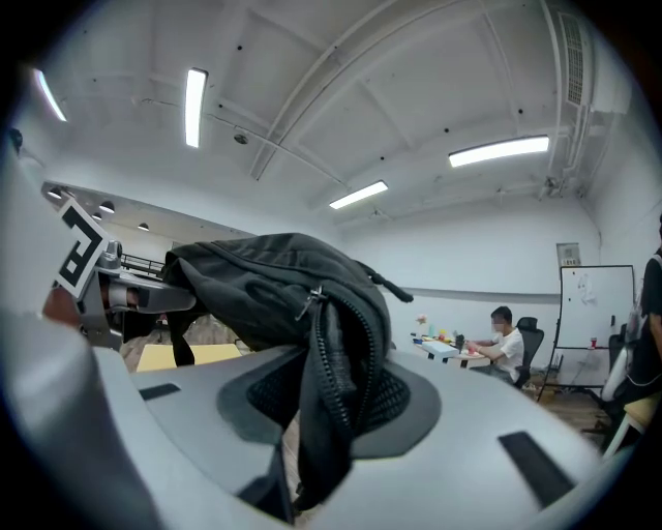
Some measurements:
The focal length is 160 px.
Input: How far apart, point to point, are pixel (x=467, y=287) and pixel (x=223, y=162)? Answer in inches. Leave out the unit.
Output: 209.0
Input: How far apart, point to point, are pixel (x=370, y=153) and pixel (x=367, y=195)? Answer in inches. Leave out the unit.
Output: 27.1
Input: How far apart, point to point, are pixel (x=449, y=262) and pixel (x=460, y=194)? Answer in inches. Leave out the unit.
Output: 48.9
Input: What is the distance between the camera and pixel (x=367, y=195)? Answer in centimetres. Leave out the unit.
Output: 232.7
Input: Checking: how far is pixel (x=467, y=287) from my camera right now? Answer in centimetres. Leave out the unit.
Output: 220.8
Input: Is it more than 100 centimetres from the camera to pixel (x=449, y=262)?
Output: Yes
